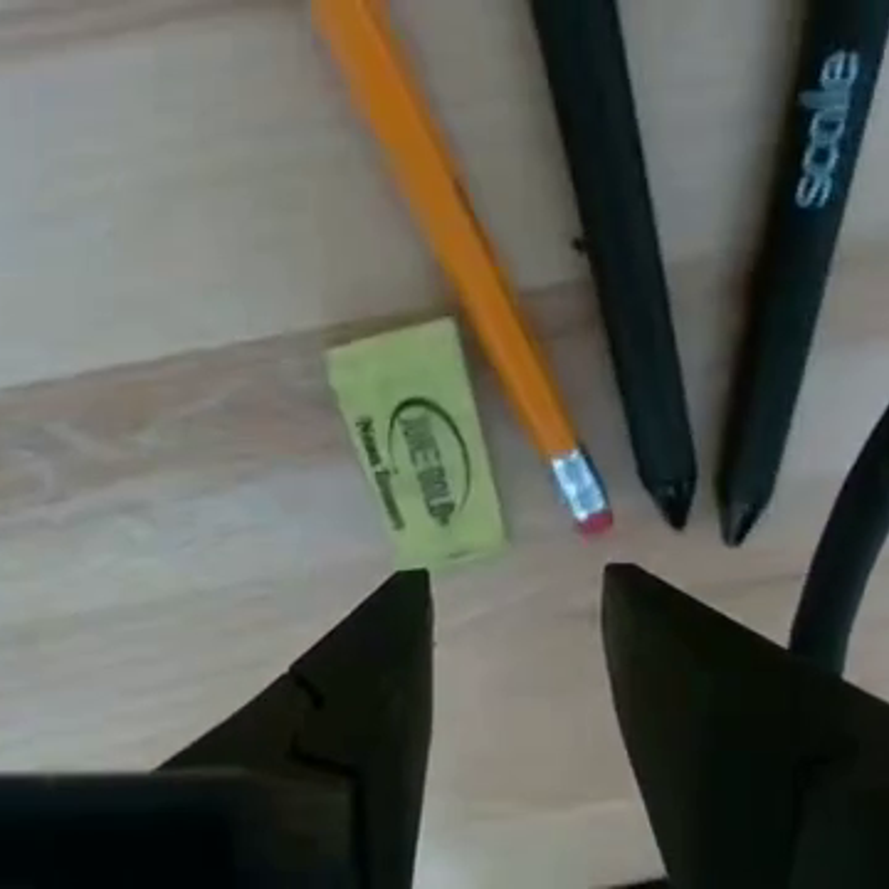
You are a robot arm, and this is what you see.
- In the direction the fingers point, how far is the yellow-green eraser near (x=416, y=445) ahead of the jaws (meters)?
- 0.019 meters
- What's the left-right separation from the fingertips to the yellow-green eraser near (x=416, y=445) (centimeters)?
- 1.3 centimeters to the left
